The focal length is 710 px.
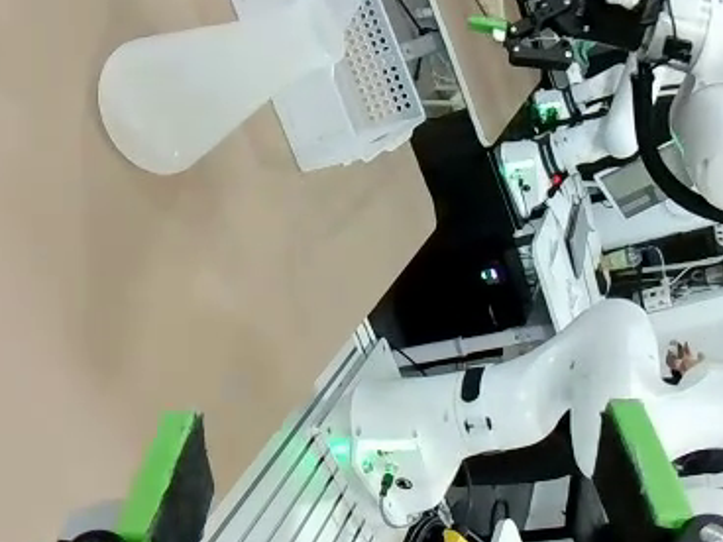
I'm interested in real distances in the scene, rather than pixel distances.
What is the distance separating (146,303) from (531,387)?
511 mm

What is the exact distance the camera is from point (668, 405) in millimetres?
729

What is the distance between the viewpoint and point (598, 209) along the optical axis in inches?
114.15

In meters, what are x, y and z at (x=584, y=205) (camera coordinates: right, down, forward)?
(0.847, -0.246, 2.606)

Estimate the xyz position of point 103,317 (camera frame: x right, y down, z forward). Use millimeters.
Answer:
(-166, 31, 438)

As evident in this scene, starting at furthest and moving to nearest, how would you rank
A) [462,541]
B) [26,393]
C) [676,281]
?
[676,281]
[462,541]
[26,393]

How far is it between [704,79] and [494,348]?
1.635 m

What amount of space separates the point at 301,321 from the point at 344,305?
0.084 m

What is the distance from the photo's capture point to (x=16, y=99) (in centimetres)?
40.5

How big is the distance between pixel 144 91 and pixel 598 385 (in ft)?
1.900

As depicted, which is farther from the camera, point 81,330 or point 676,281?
point 676,281

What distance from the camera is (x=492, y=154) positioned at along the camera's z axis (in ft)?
6.055

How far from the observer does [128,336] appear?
45.5 cm

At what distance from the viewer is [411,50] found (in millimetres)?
1774

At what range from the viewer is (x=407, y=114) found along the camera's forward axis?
836 mm

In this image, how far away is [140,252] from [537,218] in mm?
1621

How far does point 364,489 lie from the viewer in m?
0.887

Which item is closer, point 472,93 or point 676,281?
point 472,93

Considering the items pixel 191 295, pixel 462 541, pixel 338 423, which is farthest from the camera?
pixel 462 541

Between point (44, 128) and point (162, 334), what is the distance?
16.2 centimetres

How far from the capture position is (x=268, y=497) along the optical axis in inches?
29.76

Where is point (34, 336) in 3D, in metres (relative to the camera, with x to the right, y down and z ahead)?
(-0.192, 0.040, 0.387)

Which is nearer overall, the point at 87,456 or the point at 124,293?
the point at 87,456
